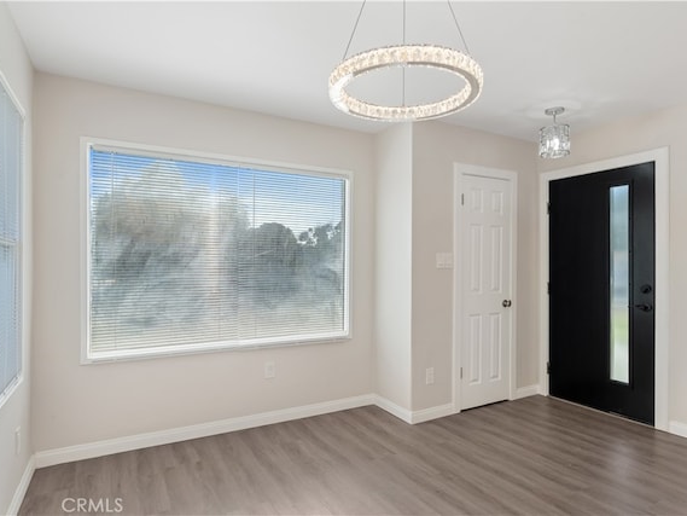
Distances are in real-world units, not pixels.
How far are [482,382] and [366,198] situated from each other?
2051 mm

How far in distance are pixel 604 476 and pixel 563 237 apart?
2.23 meters

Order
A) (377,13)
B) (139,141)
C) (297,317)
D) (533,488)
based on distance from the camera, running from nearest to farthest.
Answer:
(377,13), (533,488), (139,141), (297,317)

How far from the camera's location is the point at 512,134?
13.2 feet

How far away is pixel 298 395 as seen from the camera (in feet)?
12.1

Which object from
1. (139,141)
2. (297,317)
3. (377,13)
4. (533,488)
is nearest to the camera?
(377,13)

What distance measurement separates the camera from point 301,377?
3.70 m

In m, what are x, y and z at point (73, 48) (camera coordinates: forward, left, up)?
(2.48, 1.58, 1.22)

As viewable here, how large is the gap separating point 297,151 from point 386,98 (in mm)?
946

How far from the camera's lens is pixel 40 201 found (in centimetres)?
277

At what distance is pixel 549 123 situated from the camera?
12.1 feet

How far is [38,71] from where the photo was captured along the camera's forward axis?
276 centimetres

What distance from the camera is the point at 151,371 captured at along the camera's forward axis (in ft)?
10.2

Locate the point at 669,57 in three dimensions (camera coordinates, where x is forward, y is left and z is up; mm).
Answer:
(2504, -1961, 1205)

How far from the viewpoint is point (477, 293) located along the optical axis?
3933mm

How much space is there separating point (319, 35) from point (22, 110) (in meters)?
1.70

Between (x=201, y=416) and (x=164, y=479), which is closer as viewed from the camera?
(x=164, y=479)

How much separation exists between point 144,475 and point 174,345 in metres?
0.90

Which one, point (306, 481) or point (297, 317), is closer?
point (306, 481)

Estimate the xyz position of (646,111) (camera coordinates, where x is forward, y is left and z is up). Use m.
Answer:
(3.41, -2.48, 1.19)

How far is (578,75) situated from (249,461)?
3.39 metres

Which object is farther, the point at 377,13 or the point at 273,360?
the point at 273,360

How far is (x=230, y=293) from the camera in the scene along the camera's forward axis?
11.3 ft
